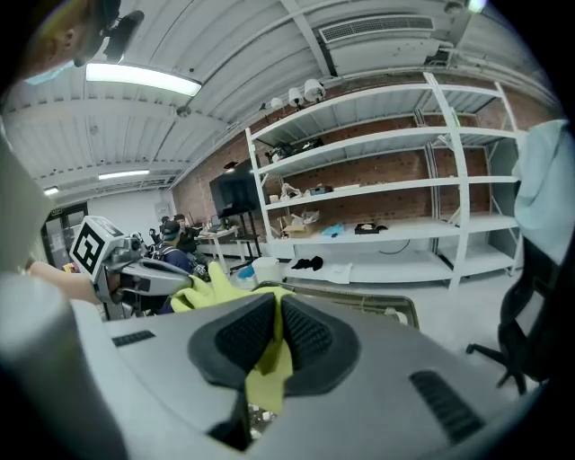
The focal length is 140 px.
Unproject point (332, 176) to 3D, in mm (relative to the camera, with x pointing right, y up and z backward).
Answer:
(686, 697, -1636)

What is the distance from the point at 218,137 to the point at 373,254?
10.945ft

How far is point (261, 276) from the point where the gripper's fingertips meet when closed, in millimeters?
1524

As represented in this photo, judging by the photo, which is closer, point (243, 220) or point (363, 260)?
point (363, 260)

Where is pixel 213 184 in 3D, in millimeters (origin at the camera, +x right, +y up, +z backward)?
(-1174, 794, -2172)

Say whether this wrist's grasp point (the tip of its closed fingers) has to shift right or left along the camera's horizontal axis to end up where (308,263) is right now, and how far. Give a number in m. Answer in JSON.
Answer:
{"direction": "right", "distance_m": 0.367}

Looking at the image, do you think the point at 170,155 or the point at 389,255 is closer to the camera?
the point at 389,255

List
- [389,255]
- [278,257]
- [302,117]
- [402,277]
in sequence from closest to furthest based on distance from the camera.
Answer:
[402,277] < [302,117] < [389,255] < [278,257]

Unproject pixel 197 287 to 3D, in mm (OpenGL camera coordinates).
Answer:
(-134, -92, -189)

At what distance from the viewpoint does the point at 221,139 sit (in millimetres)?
2198

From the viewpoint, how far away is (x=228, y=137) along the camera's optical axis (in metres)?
2.175

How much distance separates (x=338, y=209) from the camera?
5.642 feet

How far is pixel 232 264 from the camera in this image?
2728mm

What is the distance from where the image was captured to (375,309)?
1.098 ft

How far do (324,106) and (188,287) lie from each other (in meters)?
1.491

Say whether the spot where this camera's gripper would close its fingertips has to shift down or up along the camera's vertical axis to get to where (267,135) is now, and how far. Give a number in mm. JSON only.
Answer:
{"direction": "up", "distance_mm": 1154}

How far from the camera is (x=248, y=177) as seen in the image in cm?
175.7

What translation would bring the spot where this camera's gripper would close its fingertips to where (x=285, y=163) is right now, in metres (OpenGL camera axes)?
(0.056, 0.710, -1.163)

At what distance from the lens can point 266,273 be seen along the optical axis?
1.499m

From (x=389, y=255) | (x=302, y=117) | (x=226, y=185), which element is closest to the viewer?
(x=302, y=117)

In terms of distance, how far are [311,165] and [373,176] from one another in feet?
2.553

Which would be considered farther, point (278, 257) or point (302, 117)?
point (278, 257)

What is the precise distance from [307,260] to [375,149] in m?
1.556

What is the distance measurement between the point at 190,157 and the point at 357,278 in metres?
4.492

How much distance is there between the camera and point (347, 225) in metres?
1.582

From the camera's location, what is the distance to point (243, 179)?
1813 millimetres

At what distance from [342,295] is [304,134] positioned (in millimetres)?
1804
